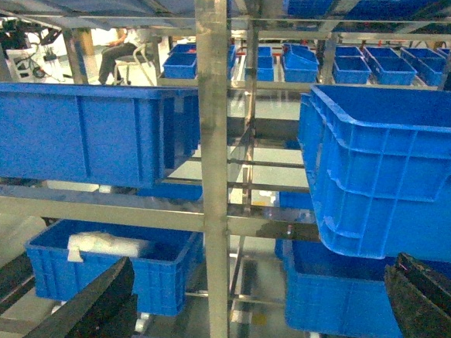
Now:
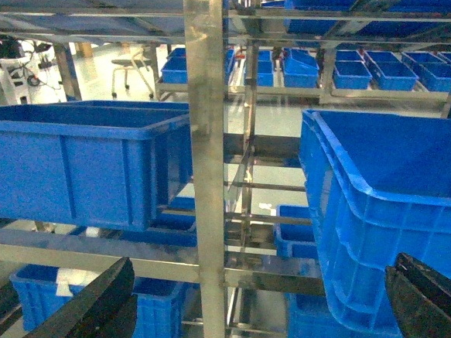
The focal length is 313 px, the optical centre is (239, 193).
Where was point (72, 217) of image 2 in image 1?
[86, 174]
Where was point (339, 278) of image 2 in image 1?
[329, 213]
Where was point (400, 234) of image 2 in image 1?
[381, 159]
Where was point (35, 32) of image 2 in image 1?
[46, 14]
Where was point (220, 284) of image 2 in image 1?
[223, 232]
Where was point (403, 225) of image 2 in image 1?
[383, 150]
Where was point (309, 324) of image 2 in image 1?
[305, 286]
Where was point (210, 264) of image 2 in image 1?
[213, 213]
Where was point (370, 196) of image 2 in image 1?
[354, 124]
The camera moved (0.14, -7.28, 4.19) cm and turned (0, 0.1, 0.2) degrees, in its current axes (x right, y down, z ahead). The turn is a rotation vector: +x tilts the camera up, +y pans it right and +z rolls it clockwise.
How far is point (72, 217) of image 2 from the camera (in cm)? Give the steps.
In image 1: (86, 174)
Lens distortion: small
Without the rotation = (86, 174) rotated by (0, -0.1, -0.2) degrees = (85, 175)
Disparity in y = 175 - 217 = -42 px
Pixels from centre = 175 - 193 = -18 px
Depth = (focal length * move down - pixels from centre * move ahead) / disparity = (313 * (-7.28) - (-18) * 4.19) / (-42) = (-2278.64 - (-75.42)) / (-42) = -2203.22 / (-42) = 52.5 cm
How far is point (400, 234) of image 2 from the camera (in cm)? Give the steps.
In image 1: (381, 159)
Lens distortion: small
Without the rotation = (381, 159) rotated by (0, -0.1, -0.2) degrees = (380, 159)
Disparity in y = 159 - 234 = -75 px
Pixels from centre = 159 - 193 = -34 px
Depth = (focal length * move down - pixels from centre * move ahead) / disparity = (313 * (-7.28) - (-34) * 4.19) / (-75) = (-2278.64 - (-142.46)) / (-75) = -2136.18 / (-75) = 28.5 cm
